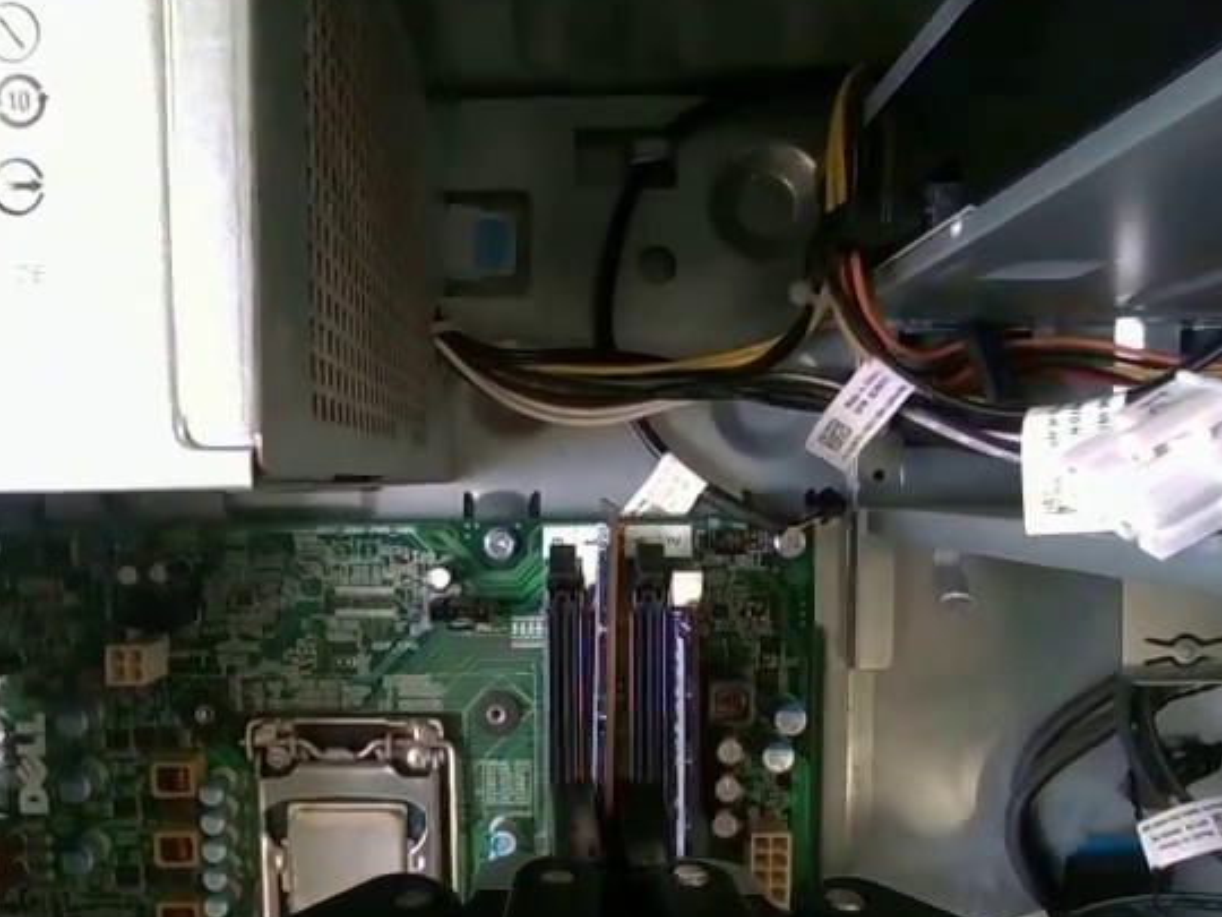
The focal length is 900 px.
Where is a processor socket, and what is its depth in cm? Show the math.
Position in the image: (356, 791)
Edges: (260, 821), (458, 805)
Size in pixels = sqrt((458 - 260)^2 + (821 - 805)^2) = 199 px
Actual size ≈ 5.1 cm
Distance from the camera = focal length * actual size / size in pixels = 900 * 5.1 / 199 = 23.1 cm
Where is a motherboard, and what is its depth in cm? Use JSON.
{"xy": [155, 739], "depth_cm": 23.0}
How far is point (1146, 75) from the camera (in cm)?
9.7
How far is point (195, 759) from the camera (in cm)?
22.6
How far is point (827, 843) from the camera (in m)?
0.241
